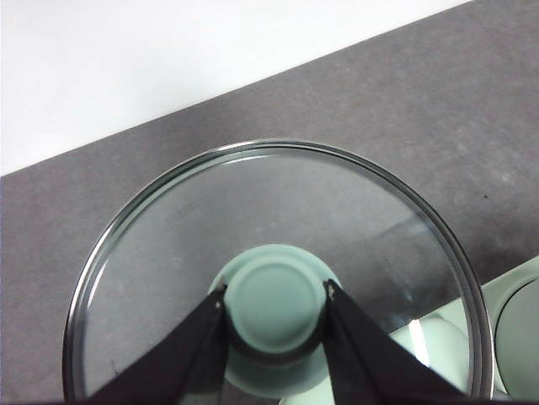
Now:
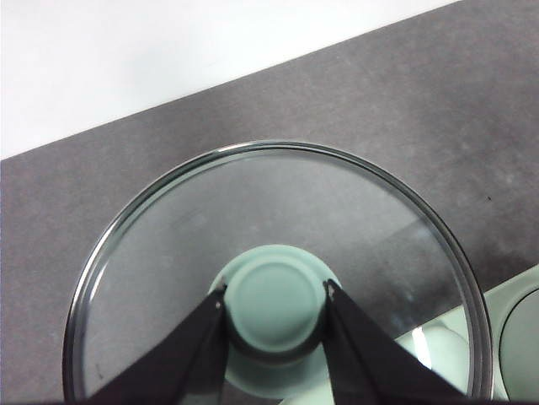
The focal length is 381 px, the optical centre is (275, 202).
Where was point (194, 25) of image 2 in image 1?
[199, 38]
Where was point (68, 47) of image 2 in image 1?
[81, 62]
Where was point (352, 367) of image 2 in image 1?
on the gripper
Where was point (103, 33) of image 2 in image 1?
[114, 48]
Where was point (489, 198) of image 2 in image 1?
[486, 197]
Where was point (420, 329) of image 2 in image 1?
[417, 321]
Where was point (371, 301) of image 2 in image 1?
[373, 297]
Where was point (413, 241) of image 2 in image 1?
[412, 239]
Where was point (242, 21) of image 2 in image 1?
[244, 33]
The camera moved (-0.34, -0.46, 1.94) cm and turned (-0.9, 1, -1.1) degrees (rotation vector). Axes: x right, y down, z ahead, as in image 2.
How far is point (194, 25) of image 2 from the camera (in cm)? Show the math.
In image 1: (199, 38)
Lens distortion: small
Without the rotation = (199, 38) rotated by (0.9, -1, 1.1) degrees = (195, 29)
Disparity in y = 29 - 25 = 4 px, too small to triangulate
Estimated depth ~ 42.5 cm
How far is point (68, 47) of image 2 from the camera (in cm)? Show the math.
In image 1: (81, 62)
Lens distortion: small
Without the rotation = (81, 62) rotated by (0.9, -1, 1.1) degrees = (74, 50)
Disparity in x = 74 - 68 = 6 px, too small to triangulate
Estimated depth ~ 38.1 cm
